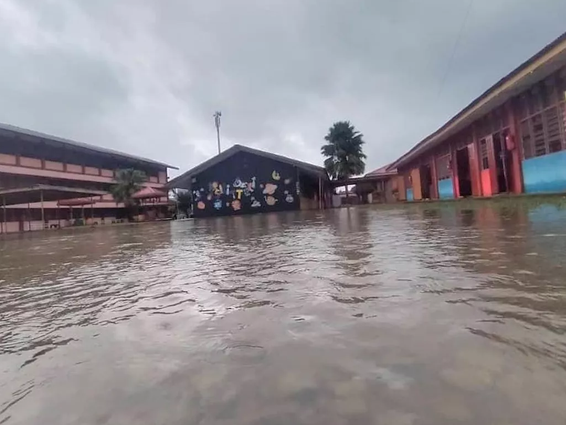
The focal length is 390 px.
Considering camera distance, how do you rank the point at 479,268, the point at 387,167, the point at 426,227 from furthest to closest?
the point at 387,167 → the point at 426,227 → the point at 479,268

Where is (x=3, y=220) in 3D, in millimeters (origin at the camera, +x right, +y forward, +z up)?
(-16113, 21910, -448)

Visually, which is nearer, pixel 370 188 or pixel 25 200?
pixel 25 200

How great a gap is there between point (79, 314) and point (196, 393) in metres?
1.28

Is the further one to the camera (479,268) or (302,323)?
(479,268)

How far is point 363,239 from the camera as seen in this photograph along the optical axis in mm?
4712

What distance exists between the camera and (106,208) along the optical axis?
31977mm

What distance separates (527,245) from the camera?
3.11 m

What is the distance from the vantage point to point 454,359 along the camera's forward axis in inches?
49.1

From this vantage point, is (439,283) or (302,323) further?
(439,283)

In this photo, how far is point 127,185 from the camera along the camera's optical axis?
2923cm

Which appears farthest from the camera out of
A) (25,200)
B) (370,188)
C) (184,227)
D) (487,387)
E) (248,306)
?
(370,188)

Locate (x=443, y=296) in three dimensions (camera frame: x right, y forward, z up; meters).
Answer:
(0.77, 1.93, -0.41)

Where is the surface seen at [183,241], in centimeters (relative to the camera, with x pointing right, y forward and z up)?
(-167, 646, -49)

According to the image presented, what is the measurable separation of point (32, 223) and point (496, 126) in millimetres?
25287

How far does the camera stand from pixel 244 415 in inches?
40.9

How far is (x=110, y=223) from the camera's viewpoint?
29535 mm

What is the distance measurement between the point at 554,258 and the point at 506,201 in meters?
7.47

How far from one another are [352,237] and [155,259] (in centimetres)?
238

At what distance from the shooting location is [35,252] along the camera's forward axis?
608cm

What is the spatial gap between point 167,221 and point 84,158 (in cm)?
1198

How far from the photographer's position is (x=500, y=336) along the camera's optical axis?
1389 millimetres

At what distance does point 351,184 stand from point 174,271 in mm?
34101
